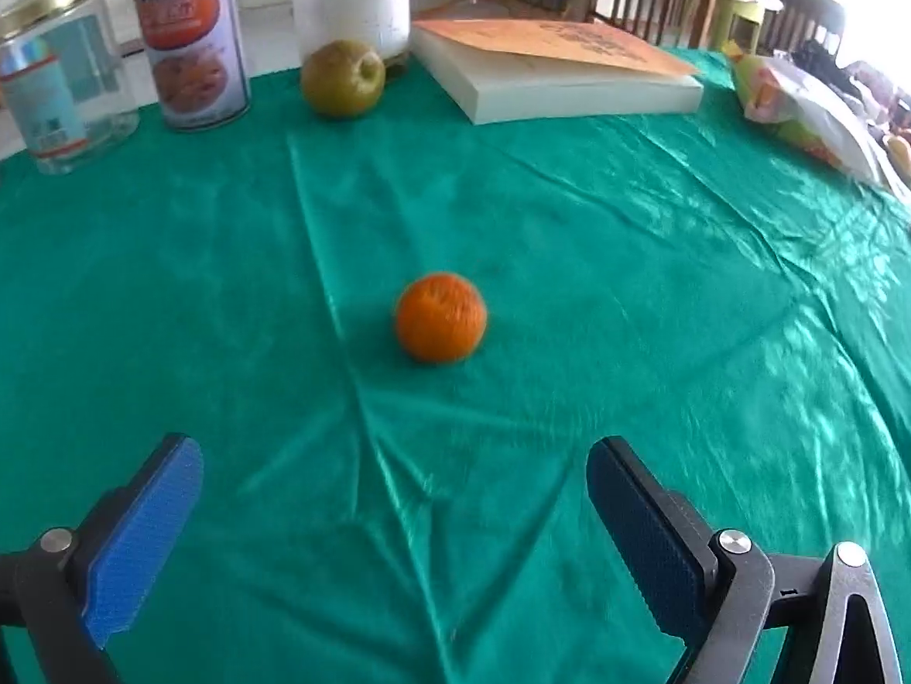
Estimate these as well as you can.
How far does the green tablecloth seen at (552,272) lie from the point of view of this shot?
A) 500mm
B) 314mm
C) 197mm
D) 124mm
C
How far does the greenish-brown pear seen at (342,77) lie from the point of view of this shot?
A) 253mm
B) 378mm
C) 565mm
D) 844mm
A
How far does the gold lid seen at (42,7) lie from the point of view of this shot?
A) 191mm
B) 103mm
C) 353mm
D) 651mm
A
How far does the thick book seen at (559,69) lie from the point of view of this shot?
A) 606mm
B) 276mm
B
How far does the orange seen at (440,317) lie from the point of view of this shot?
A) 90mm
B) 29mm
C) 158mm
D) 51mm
C
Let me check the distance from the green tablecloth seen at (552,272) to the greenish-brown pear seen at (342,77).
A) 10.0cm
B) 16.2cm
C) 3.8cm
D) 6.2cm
B
